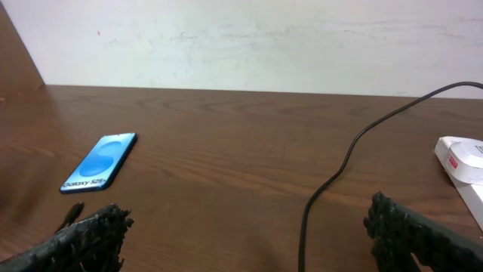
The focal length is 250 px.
Does the end effector need a leftward or rightward shift to align with the phone?
(A) right (B) left
=> (B) left
Ignoring left-right and up-down, how far ahead of the fingers along the tool axis is the phone?
(A) 24.9 centimetres (B) 51.3 centimetres
=> (A) 24.9 centimetres
